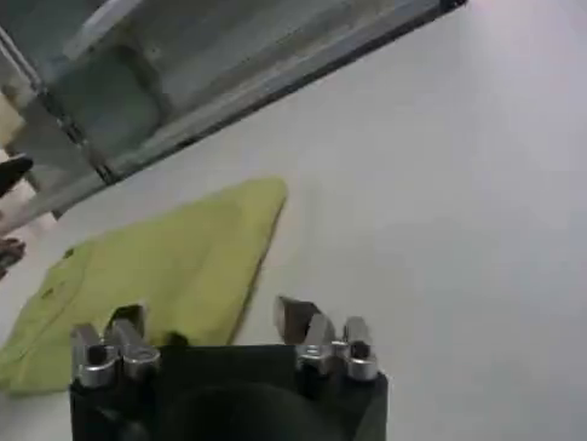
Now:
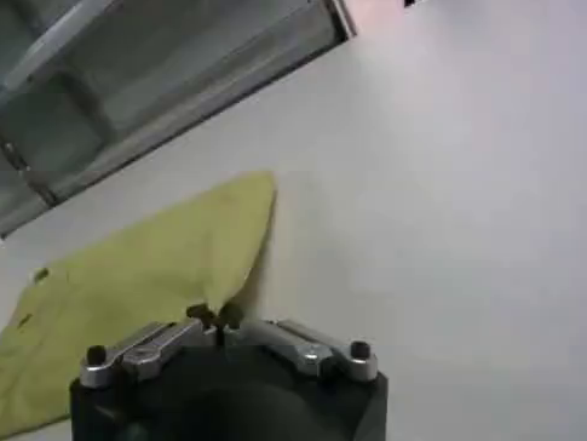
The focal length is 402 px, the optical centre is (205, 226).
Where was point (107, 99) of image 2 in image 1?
[167, 74]
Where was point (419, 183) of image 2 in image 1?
out of view
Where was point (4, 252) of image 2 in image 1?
[63, 228]
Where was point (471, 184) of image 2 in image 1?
out of view
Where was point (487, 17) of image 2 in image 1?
out of view
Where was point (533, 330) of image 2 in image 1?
out of view
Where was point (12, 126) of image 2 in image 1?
[72, 98]
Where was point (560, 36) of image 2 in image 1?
out of view
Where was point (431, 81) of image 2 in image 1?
out of view
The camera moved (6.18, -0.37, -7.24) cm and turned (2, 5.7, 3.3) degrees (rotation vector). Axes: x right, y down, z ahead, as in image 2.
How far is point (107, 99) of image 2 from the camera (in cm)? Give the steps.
In image 1: (167, 74)
Lens distortion: small
Without the rotation = (167, 74) rotated by (-2, -5.7, -3.3) degrees = (119, 91)
Disparity in x = 119 - 107 = 12 px
Pixels from centre = 119 - 205 = -86 px
Depth = (focal length * move right - pixels from centre * move ahead) / disparity = (402 * 6.18 - (-86) * (-7.24)) / 12 = (2484.36 - 622.64) / 12 = 1861.72 / 12 = 155.1 cm
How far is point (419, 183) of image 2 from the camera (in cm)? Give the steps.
In image 1: out of view, so can't triangulate
Estimated depth ≈ 23.4 cm
